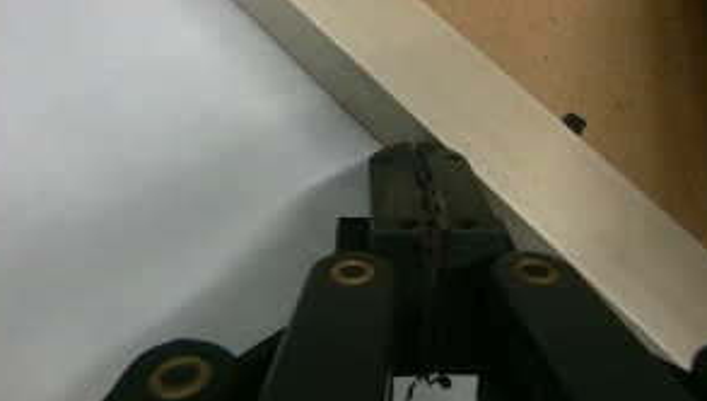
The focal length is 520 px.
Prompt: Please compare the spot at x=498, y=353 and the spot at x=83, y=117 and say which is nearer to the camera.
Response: The spot at x=498, y=353

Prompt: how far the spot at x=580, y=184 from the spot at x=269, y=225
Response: Around 66 mm

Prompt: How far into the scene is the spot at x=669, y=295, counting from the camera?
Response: Around 101 mm

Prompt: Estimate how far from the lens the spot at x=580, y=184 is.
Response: Around 110 mm

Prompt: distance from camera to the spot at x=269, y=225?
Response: Around 111 mm

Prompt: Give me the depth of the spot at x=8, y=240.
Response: Around 102 mm

